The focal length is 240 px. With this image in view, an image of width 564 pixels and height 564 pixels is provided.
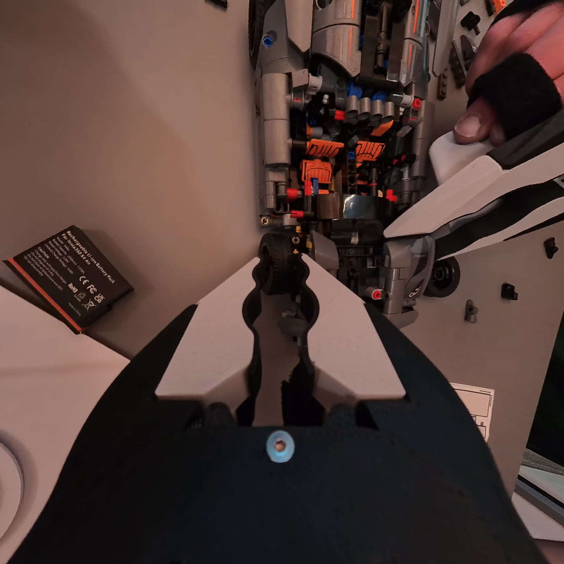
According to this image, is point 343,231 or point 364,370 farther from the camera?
point 343,231

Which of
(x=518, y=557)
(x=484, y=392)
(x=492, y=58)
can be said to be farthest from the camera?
(x=484, y=392)

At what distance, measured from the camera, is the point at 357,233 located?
0.159 m

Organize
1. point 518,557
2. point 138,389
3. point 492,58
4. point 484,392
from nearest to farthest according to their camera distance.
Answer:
point 518,557 < point 138,389 < point 492,58 < point 484,392

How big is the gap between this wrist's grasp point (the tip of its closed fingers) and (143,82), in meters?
0.156

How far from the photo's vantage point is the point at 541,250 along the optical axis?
0.892 ft

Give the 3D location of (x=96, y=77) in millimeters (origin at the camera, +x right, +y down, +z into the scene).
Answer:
(-122, -135, 156)

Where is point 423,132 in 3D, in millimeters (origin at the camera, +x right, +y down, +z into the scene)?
(95, -100, 159)

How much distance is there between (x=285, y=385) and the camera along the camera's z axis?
0.191m

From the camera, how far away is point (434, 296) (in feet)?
0.711

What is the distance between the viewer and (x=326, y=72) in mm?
134

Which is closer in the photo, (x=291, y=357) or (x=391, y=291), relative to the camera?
(x=391, y=291)

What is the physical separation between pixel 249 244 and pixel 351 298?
10.8 centimetres

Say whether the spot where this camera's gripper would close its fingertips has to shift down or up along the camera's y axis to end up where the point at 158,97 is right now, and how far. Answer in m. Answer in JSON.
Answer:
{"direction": "up", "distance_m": 0.114}

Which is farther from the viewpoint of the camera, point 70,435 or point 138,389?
point 70,435

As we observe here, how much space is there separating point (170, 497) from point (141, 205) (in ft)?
0.559

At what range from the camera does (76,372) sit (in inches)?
5.94

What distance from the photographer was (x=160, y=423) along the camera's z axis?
57mm

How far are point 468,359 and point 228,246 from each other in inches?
10.38

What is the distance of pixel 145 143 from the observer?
164mm

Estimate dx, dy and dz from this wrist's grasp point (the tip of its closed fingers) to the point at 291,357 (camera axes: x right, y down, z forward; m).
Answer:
(0.007, 0.077, 0.041)

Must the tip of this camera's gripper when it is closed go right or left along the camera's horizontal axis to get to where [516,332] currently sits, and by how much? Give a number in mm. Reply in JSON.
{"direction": "right", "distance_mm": 259}

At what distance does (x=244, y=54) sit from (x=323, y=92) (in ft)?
0.307

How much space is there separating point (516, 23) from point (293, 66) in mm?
137

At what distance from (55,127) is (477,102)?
257 mm

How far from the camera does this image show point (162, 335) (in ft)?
0.265

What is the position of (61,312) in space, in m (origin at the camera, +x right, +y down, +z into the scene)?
(-0.131, 0.018, 0.140)
